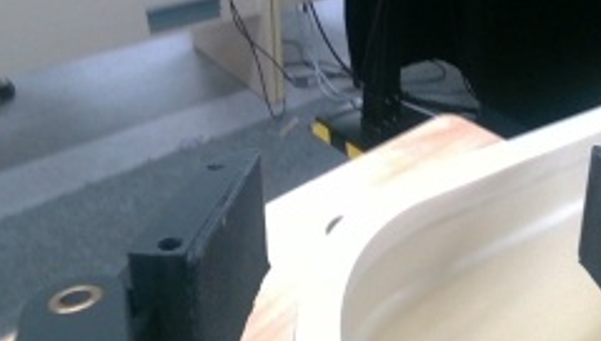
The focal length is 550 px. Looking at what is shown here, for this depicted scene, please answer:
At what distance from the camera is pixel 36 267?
1292 mm

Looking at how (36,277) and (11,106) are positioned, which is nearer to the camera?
(36,277)

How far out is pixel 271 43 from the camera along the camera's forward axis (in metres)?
1.672

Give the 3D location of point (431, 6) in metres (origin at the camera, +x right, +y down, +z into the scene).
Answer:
(0.372, -0.463, 1.488)

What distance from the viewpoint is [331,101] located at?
1.835 metres

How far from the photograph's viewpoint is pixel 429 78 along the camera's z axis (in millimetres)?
1744

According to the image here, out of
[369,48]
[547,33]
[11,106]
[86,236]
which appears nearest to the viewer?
[547,33]

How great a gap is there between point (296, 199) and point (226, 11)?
3.663ft

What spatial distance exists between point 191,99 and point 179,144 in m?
0.249

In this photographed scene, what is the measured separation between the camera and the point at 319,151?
5.313 ft

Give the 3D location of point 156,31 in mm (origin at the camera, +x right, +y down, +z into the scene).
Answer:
(-371, -365, 1473)

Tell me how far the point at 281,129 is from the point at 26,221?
718mm

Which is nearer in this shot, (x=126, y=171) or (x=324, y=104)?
(x=126, y=171)

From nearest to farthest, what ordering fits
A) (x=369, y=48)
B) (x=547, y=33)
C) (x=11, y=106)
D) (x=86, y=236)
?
(x=547, y=33), (x=86, y=236), (x=369, y=48), (x=11, y=106)

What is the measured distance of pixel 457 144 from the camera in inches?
24.93

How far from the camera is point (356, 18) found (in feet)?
4.931

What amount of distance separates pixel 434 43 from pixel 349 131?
14.40 inches

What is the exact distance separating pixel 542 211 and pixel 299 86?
1.801 m

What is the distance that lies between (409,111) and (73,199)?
0.944 metres

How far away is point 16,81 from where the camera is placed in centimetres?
193.4

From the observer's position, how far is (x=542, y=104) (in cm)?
134.8

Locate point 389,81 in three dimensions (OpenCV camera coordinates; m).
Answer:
(0.256, -0.253, 1.527)
